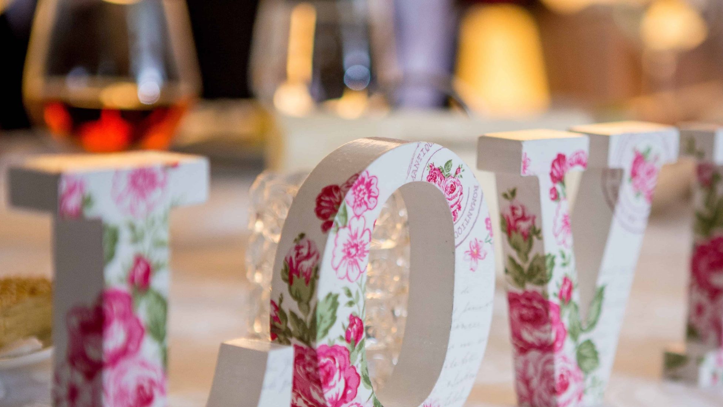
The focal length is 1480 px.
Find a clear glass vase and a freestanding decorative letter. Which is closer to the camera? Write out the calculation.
Clear glass vase: pixel (378, 268), depth ≈ 58.7 cm
Freestanding decorative letter: pixel (134, 361), depth ≈ 44.7 cm
Compare the depths: 44.7 < 58.7
Answer: freestanding decorative letter
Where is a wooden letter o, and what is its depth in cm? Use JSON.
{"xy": [341, 296], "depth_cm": 49.4}
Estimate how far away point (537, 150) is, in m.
0.546
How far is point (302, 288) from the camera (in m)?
0.486
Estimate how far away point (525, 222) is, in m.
0.562
